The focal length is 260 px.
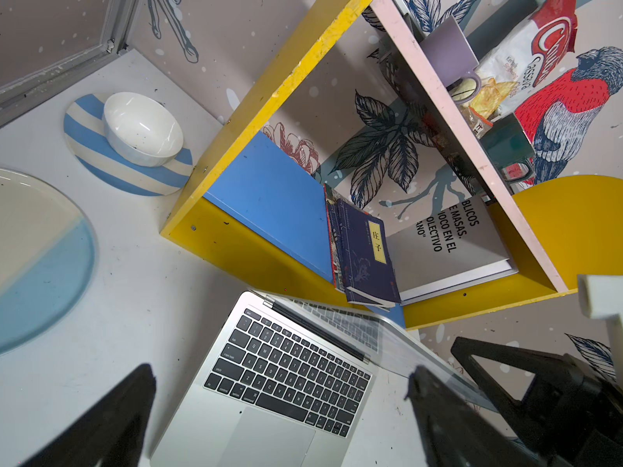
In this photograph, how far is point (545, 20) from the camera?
42.8 centimetres

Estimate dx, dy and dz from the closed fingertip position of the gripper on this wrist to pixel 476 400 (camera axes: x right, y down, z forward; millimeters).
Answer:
(148, 83, 145)

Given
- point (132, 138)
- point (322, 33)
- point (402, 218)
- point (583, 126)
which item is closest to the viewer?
point (322, 33)

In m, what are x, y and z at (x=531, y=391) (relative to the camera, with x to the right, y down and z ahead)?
(0.171, 0.116, 0.228)

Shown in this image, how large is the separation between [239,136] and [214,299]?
0.28 metres

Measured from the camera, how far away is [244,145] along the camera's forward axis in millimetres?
283

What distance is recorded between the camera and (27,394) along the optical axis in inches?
9.60

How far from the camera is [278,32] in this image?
0.55 m

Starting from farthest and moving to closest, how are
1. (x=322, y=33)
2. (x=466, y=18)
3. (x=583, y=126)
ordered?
(x=583, y=126) > (x=466, y=18) > (x=322, y=33)

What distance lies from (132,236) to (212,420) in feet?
0.88

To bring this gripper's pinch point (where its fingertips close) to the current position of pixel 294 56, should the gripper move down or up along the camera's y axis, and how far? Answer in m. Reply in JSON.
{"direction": "up", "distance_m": 0.212}

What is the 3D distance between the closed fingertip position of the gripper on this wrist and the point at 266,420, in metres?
0.33

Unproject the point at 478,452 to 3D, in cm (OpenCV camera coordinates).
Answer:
(4.1, 5.1, 7.1)

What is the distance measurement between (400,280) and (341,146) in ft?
1.20

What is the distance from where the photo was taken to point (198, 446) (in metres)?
0.31

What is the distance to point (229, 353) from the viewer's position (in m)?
0.32

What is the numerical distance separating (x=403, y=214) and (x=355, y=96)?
0.41m

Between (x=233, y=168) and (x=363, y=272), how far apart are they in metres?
0.29

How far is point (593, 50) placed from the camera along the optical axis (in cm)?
54.6

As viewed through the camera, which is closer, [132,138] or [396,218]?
[132,138]

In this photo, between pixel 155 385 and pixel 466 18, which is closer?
pixel 155 385

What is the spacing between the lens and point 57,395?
260mm

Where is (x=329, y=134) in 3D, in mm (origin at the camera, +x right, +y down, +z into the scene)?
(46, -249, 709)

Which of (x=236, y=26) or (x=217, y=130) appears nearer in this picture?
(x=236, y=26)

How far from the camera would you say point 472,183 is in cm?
57.5

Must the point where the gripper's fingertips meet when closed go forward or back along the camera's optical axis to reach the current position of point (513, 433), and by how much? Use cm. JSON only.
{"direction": "forward", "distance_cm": 12.9}
